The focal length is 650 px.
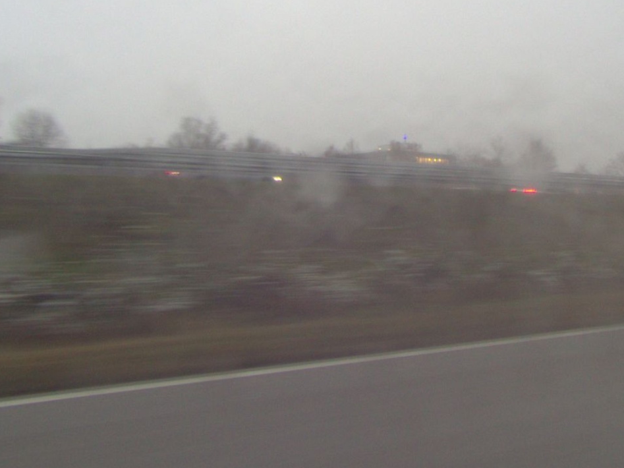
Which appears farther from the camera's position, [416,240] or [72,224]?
[416,240]

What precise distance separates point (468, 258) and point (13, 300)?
12792 mm

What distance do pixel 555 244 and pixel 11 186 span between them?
56.8ft

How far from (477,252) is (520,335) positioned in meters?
13.4

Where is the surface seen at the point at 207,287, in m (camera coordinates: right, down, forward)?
(-2.41, 1.18, 15.22)

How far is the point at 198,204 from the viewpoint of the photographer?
17.6 meters

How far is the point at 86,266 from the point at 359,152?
10436mm

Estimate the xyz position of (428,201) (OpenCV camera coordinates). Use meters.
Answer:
(3.95, -1.07, 21.87)

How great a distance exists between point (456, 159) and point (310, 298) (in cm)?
1416

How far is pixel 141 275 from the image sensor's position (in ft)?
48.4

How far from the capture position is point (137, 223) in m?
16.1

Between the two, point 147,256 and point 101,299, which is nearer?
point 101,299

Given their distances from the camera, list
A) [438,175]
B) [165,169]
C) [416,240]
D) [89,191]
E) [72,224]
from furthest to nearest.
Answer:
[438,175]
[416,240]
[165,169]
[89,191]
[72,224]

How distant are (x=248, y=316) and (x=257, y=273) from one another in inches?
201

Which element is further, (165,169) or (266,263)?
(165,169)

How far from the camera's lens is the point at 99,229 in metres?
15.6

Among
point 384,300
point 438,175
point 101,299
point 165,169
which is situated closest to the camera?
point 384,300

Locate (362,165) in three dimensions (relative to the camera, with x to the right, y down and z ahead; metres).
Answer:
(1.78, -2.31, 22.53)

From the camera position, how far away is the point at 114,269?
14.7 metres

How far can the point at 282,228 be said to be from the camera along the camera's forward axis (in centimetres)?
1812

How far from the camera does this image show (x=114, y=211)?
16.2 m

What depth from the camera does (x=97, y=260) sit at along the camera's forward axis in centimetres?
1486

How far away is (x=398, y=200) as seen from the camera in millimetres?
21181
